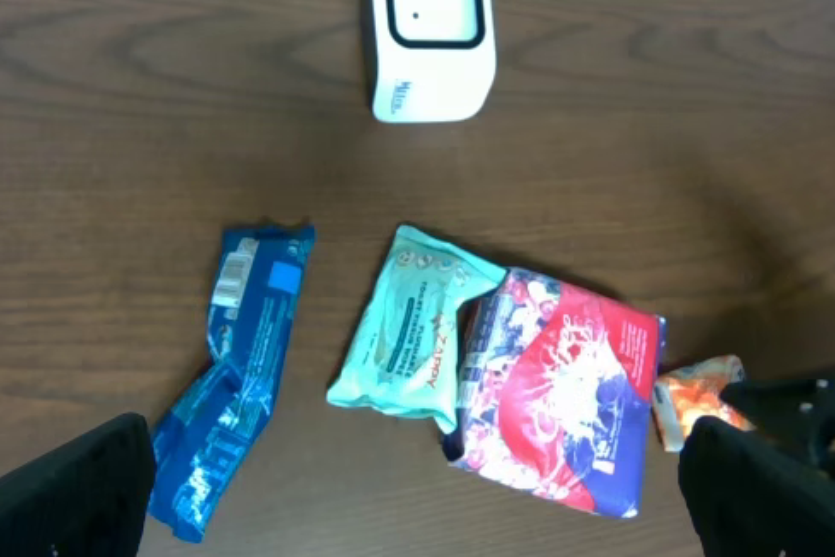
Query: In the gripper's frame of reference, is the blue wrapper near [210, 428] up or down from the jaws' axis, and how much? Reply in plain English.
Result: Move 148 millimeters down.
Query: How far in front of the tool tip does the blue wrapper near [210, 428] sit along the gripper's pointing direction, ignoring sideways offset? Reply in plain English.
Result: 158 millimeters forward.
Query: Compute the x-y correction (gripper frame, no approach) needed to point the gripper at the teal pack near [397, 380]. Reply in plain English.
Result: The gripper should go 10 millimeters left and 145 millimeters down.
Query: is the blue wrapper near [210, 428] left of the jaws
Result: Yes.
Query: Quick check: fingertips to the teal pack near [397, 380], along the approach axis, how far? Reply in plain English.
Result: Estimated 195 millimeters.
